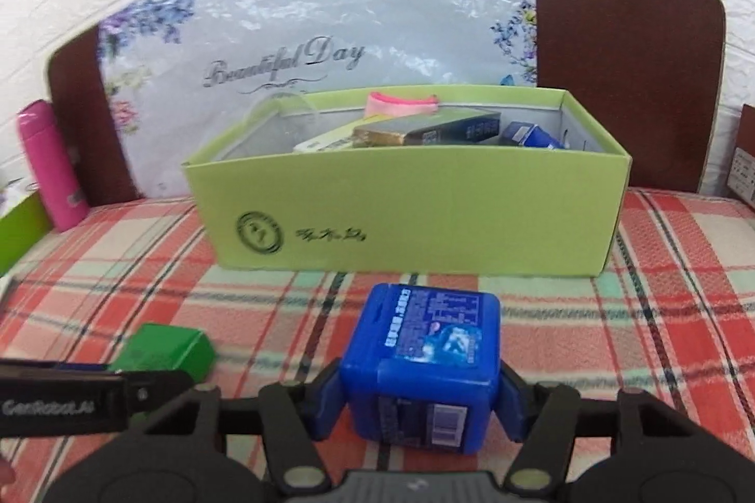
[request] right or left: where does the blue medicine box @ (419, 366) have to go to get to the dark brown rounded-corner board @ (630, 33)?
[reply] Right.
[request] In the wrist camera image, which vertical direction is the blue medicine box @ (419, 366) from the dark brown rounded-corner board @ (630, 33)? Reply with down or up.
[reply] Down.
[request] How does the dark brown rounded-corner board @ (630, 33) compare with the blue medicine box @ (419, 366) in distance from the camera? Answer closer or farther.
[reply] Farther.
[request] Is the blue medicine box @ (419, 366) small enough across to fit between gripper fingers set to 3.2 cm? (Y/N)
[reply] N.
